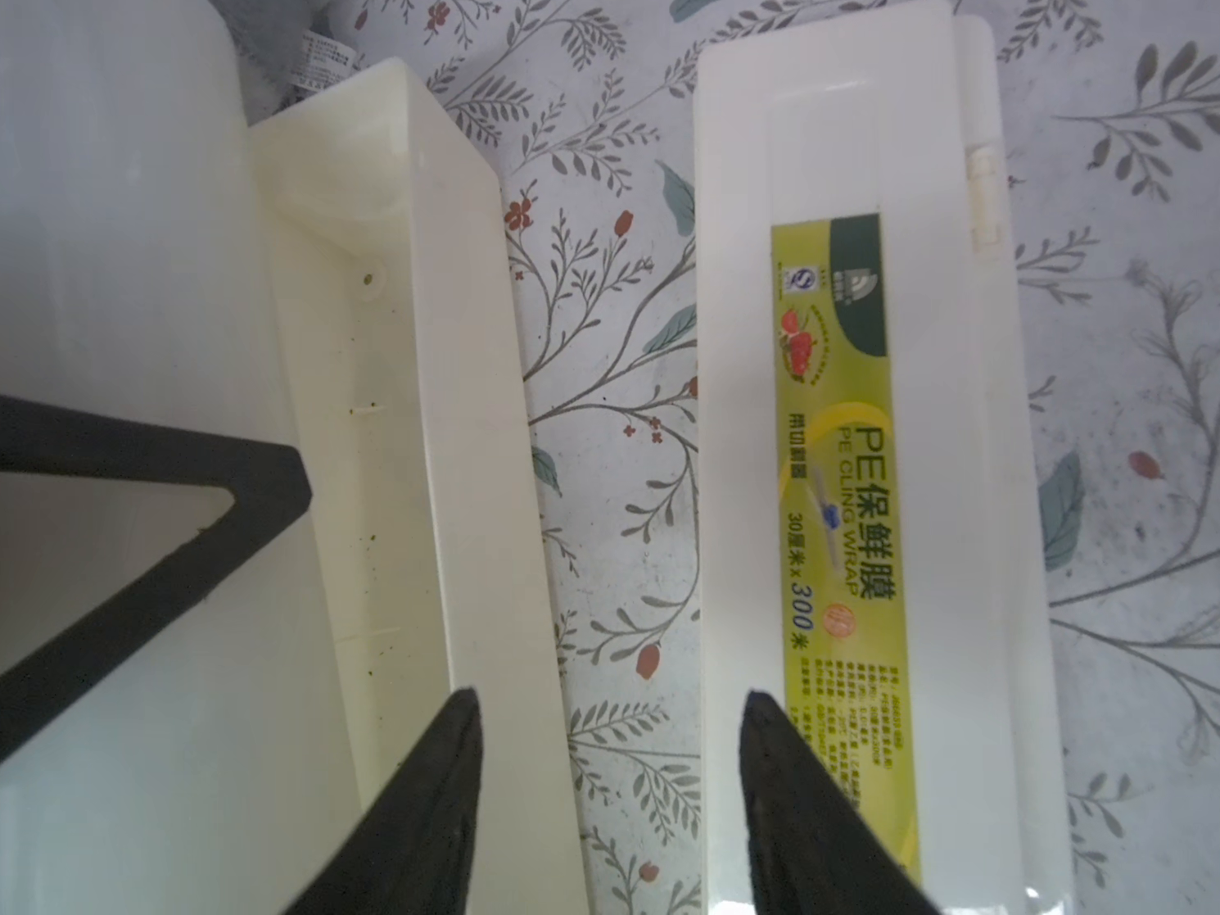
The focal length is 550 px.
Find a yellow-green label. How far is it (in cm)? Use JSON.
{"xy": [842, 585], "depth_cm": 14.5}
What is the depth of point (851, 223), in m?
0.16
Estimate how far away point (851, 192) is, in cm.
16.0
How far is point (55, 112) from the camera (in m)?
0.11
